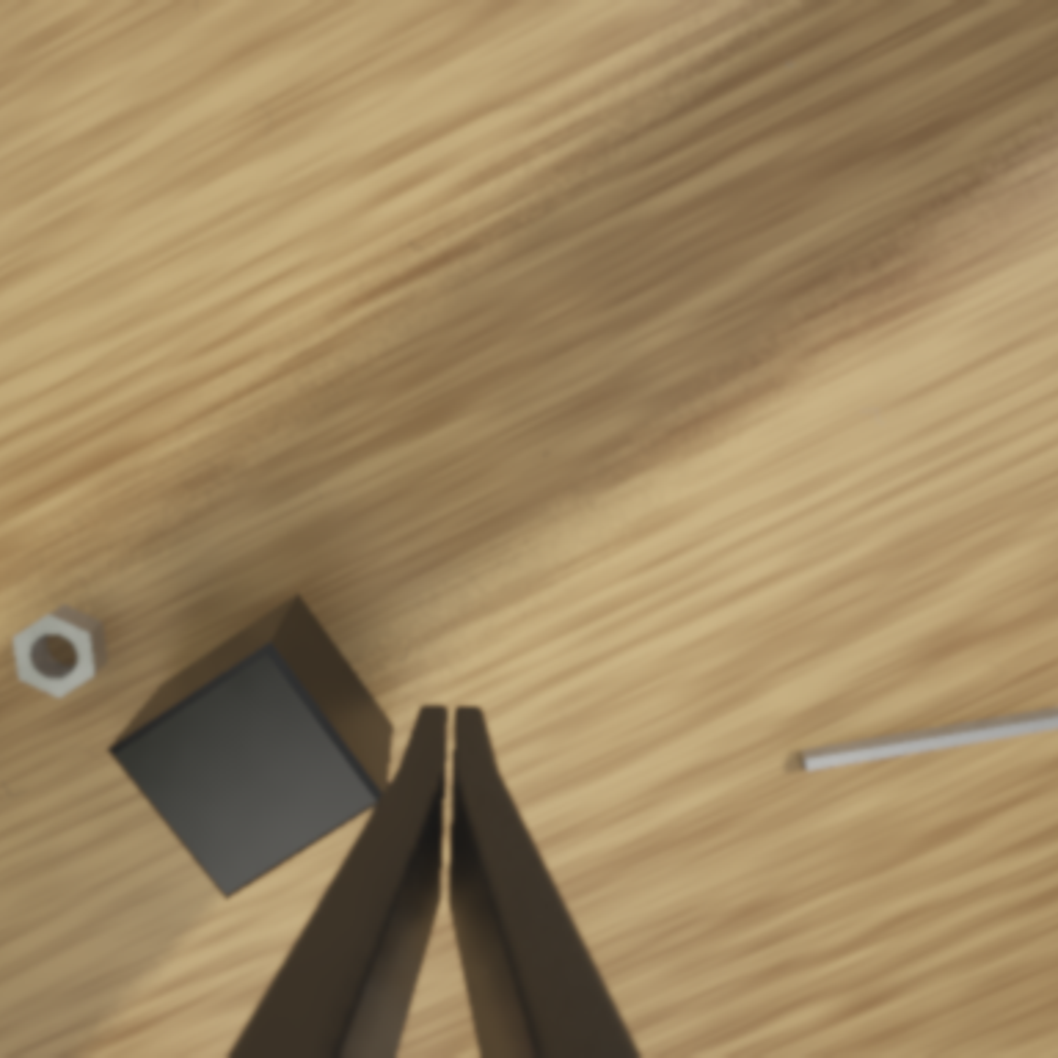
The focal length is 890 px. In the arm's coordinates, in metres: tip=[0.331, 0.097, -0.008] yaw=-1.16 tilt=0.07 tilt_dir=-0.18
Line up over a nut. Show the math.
Nut: pixel (48, 665)
Where the gripper would land: (443, 656)
Offset right in the image ~ -0.086 m
Offset up in the image ~ -0.003 m
Image right, in the arm's axes = (cos(yaw), sin(yaw)) = (cos(-1.16), sin(-1.16)) = (0.399, -0.917)
Image up, in the arm's axes = (-sin(yaw), cos(yaw)) = (0.917, 0.399)
Move = offset right * image right + offset up * image up = -0.086 * (0.399, -0.917) + (-0.003) * (0.917, 0.399) = (-0.037, 0.078) m
New position = tip + move = (0.331, 0.097) + (-0.037, 0.078) = (0.294, 0.175) m
Length of the move = sqrt((-0.037)**2 + 0.078**2) = 0.086 m
Lined up before moving (within 0.02 m)? 0.086 >= 0.02, so no
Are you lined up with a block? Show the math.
Block: pixel (260, 748)
Where the gripper would land: (443, 656)
Offset right in the image ~ -0.034 m
Offset up in the image ~ -0.006 m
Image right, in the arm's axes = (cos(yaw), sin(yaw)) = (cos(-1.16), sin(-1.16)) = (0.399, -0.917)
Image up, in the arm's axes = (-sin(yaw), cos(yaw)) = (0.917, 0.399)
Move = offset right * image right + offset up * image up = -0.034 * (0.399, -0.917) + (-0.006) * (0.917, 0.399) = (-0.019, 0.029) m
New position = tip + move = (0.331, 0.097) + (-0.019, 0.029) = (0.312, 0.126) m
Length of the move = sqrt((-0.019)**2 + 0.029**2) = 0.035 m
Lined up (within 0.02 m)? 0.035 >= 0.02, so no
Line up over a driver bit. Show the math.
Driver bit: pixel (938, 737)
Where the gripper would land: (443, 656)
Offset right in the image ~ 0.111 m
Offset up in the image ~ -0.015 m
Image right, in the arm's axes = (cos(yaw), sin(yaw)) = (cos(-1.16), sin(-1.16)) = (0.399, -0.917)
Image up, in the arm's axes = (-sin(yaw), cos(yaw)) = (0.917, 0.399)
Move = offset right * image right + offset up * image up = 0.111 * (0.399, -0.917) + (-0.015) * (0.917, 0.399) = (0.031, -0.108) m
New position = tip + move = (0.331, 0.097) + (0.031, -0.108) = (0.362, -0.011) m
Length of the move = sqrt(0.031**2 + (-0.108)**2) = 0.112 m
Lined up before moving (within 0.02 m)? 0.112 >= 0.02, so no
